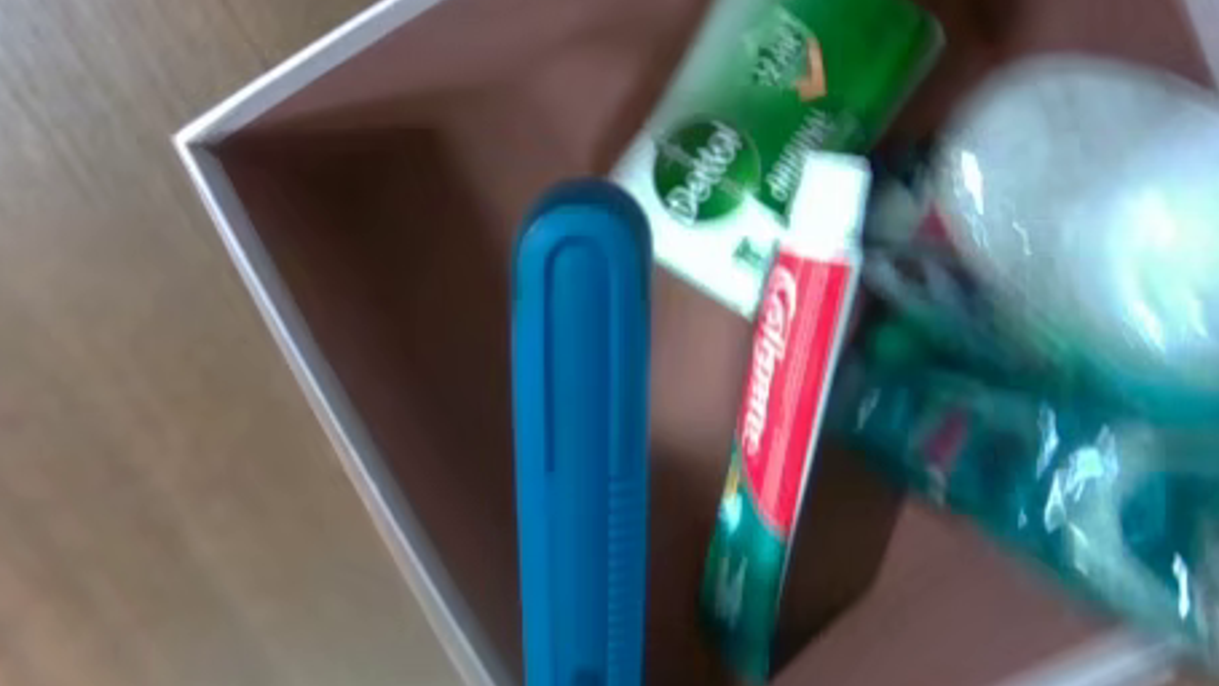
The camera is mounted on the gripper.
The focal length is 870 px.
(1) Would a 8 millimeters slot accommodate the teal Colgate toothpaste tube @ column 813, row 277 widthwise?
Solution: no
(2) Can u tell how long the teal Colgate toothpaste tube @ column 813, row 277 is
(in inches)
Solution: It comes to about 5.7 inches.
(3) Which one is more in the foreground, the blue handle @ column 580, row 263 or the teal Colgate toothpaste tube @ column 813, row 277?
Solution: The blue handle is closer.
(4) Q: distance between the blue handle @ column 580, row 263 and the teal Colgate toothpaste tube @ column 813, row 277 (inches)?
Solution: It comes to 6.7 inches.
